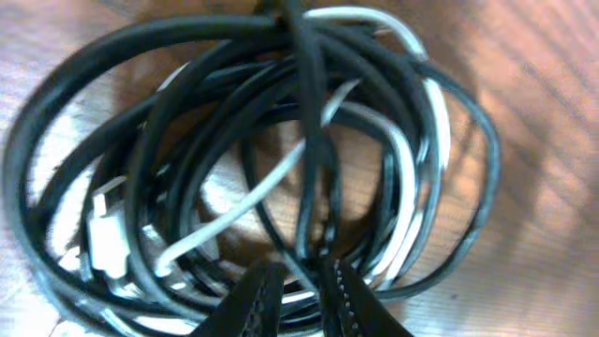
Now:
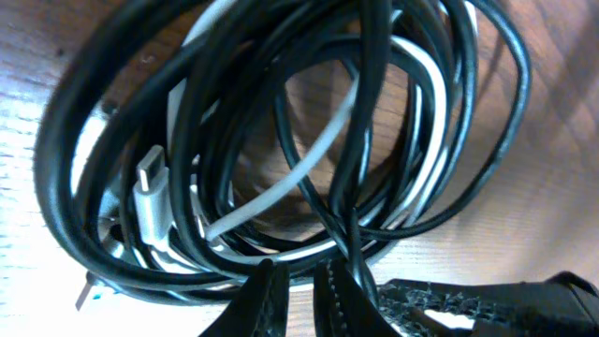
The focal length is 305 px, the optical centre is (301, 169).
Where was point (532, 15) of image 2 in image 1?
[501, 106]
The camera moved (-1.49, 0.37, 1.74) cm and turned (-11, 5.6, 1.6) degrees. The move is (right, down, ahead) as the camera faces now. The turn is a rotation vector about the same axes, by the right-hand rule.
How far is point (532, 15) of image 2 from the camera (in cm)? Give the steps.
Match in image 1: (501, 106)
Lens distortion: small
Corrected for the turn = (501, 106) rotated by (11, -5.6, -1.6) degrees = (469, 42)
Shift in x = 469 − 532 = -63 px
Pixels from centre = 469 − 301 = 168 px
Depth = (focal length × move right − pixels from centre × move ahead) ÷ shift = (305 × (-1.49) − 168 × 1.74) ÷ (-63) = (-454.45 − 292.32) ÷ (-63) = -746.77 ÷ (-63) = 11.9 cm
